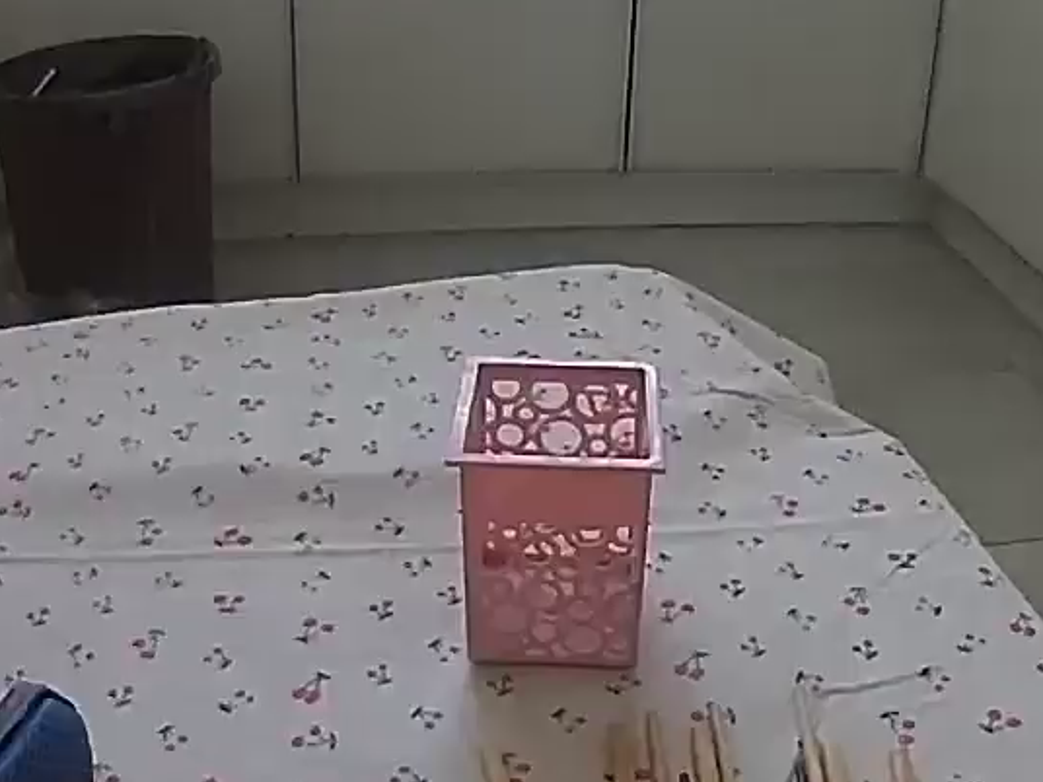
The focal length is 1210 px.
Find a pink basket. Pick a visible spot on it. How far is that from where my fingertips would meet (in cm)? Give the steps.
Where the fingertips would meet: at (584, 677), depth: about 13.1 cm
Pink basket: at (539, 572), depth: about 44.6 cm
Forward = object depth - fingertip depth = 44.6 - 13.1 = 31.5 cm
Right of the fingertips: about -1.7 cm
Down from the fingertips: about 4.3 cm
Straight-line distance = sqrt(forward^2 + right^2 + down^2) = sqrt(31.5^2 + (-1.7)^2 + 4.3^2) = 31.8 cm
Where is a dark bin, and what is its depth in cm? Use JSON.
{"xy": [96, 125], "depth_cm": 105.2}
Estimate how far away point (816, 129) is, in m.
1.51
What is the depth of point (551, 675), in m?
0.46
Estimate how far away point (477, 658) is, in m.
0.47
